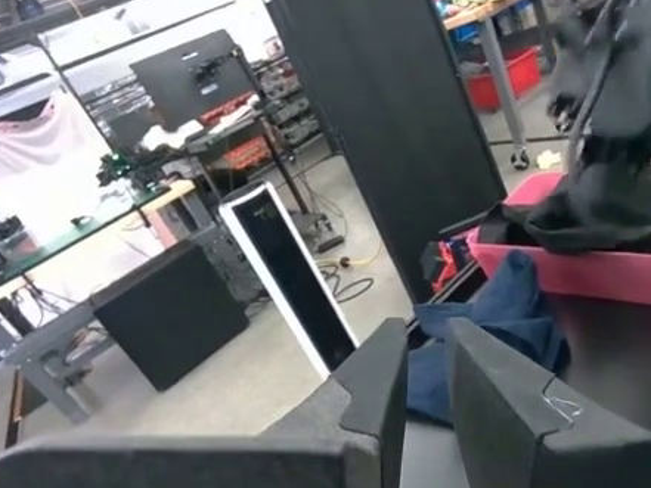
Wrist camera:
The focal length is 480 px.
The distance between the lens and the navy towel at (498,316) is 47.0 centimeters.
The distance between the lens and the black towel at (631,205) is 34.7 centimeters.
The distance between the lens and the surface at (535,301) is 46.4 centimeters.
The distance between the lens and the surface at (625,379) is 38.4 centimeters.
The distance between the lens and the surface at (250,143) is 366.8 centimeters.
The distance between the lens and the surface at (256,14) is 504.3 centimeters.
